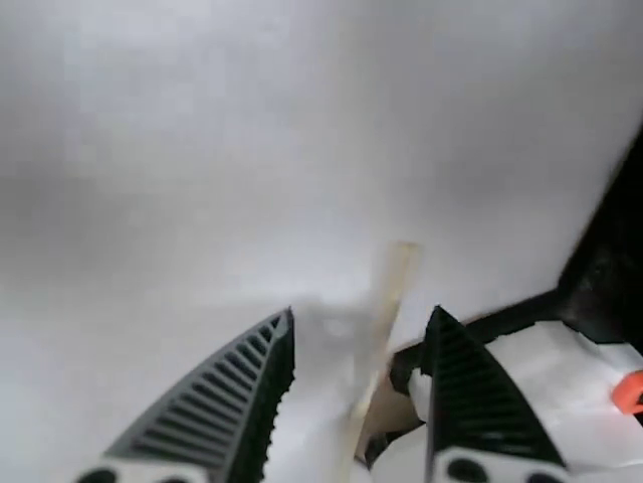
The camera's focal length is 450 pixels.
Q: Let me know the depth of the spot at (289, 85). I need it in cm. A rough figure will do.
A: approx. 11cm
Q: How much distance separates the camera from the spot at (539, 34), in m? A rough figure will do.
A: approx. 0.11m
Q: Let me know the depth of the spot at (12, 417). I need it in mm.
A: approx. 155mm
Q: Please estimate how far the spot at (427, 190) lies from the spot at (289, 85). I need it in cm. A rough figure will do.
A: approx. 5cm
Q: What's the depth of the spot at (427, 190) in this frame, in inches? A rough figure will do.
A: approx. 5in
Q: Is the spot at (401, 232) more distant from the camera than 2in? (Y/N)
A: Y
